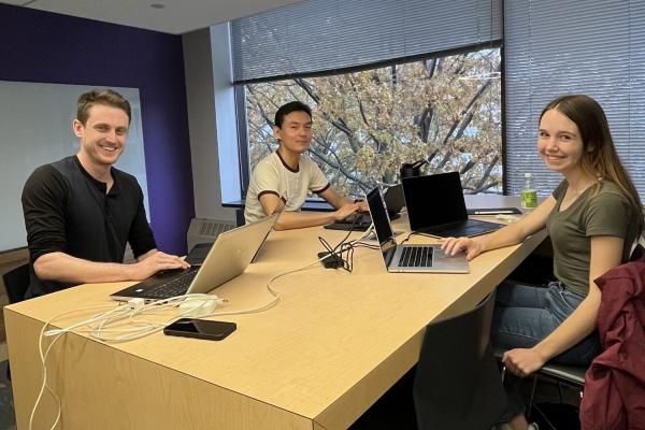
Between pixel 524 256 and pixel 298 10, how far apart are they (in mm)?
3261

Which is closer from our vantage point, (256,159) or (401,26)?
(401,26)

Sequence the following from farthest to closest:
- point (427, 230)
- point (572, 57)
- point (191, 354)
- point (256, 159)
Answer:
1. point (256, 159)
2. point (572, 57)
3. point (427, 230)
4. point (191, 354)

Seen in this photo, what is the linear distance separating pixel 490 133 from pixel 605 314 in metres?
2.54

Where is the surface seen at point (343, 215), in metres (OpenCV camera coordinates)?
(0.10, 0.00, 2.48)

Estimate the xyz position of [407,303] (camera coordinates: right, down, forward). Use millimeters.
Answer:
(218, 227, 1325)

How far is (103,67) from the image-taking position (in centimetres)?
416

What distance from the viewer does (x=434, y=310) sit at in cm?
128

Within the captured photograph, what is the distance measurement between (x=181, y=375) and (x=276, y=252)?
1.03 metres

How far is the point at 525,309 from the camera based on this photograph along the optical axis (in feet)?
5.66

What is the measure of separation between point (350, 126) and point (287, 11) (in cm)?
118

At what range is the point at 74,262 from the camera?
66.7 inches

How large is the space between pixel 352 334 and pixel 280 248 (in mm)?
976

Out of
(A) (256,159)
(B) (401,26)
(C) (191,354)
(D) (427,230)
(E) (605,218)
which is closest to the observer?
(C) (191,354)

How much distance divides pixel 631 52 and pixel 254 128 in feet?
10.2

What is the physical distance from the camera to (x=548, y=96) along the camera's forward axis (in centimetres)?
340

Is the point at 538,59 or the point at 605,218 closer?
the point at 605,218

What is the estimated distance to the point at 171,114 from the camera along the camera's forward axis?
4734 mm

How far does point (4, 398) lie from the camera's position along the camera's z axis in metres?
2.61

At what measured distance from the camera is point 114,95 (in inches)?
79.3

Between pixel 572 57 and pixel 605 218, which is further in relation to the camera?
pixel 572 57

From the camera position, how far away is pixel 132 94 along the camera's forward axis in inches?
172

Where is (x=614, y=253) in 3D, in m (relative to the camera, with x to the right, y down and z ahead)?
(0.85, 0.11, 1.52)
